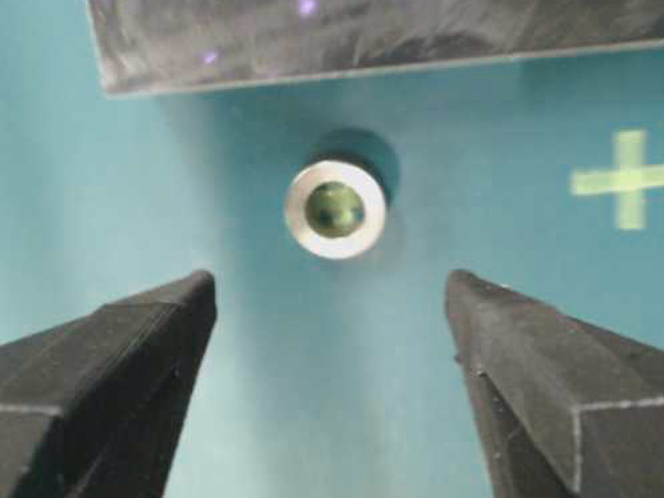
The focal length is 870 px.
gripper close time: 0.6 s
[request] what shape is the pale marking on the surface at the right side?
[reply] a plus or cross
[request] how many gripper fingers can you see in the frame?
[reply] two
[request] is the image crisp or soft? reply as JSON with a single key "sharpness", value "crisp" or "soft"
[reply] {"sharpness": "soft"}
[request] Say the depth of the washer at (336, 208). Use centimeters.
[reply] 22.0
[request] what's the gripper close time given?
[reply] 0.6 s
